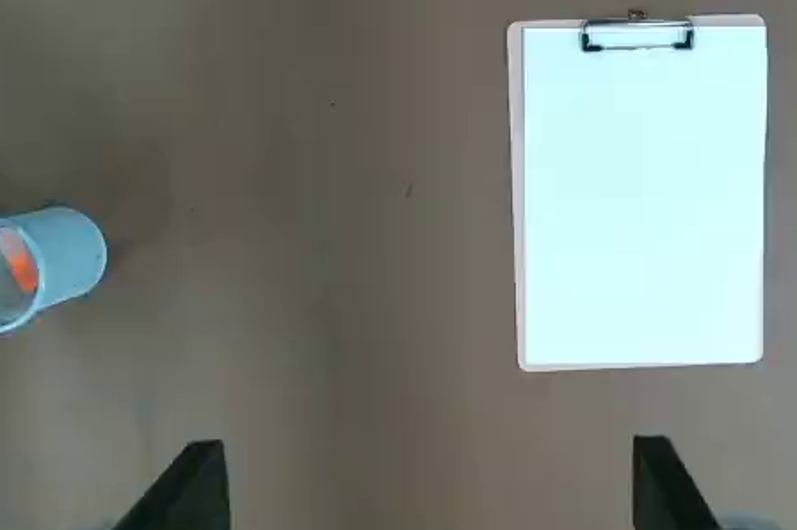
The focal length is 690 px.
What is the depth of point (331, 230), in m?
0.608
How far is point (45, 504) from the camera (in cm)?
63.1
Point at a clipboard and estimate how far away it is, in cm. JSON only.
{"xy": [639, 112], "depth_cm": 59.9}
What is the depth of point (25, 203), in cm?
60.5
